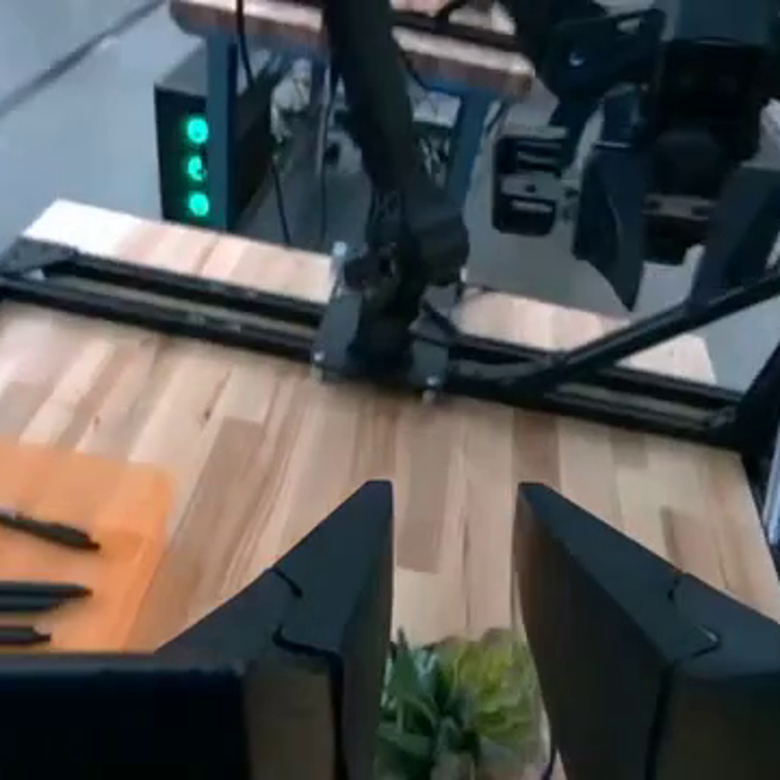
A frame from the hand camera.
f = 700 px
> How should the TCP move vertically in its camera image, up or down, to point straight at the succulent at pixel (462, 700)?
Down.
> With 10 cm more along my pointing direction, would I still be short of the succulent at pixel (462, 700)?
Yes.
